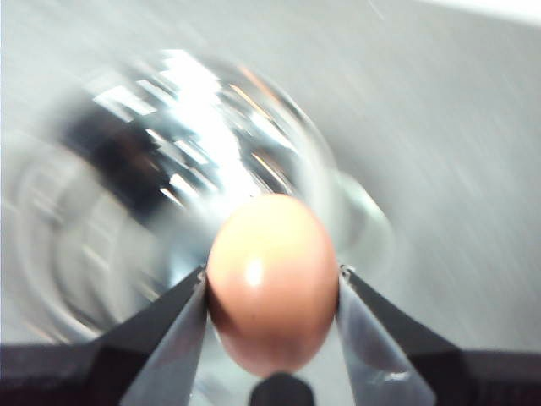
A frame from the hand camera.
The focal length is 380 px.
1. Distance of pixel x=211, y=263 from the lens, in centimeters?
11.7 cm
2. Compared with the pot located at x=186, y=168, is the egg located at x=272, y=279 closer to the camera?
yep
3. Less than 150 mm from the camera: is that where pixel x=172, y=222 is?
nope
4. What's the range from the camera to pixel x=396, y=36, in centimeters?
50.0 cm
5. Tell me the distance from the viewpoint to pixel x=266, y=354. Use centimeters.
10.7 cm
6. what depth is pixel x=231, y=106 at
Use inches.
11.7 in
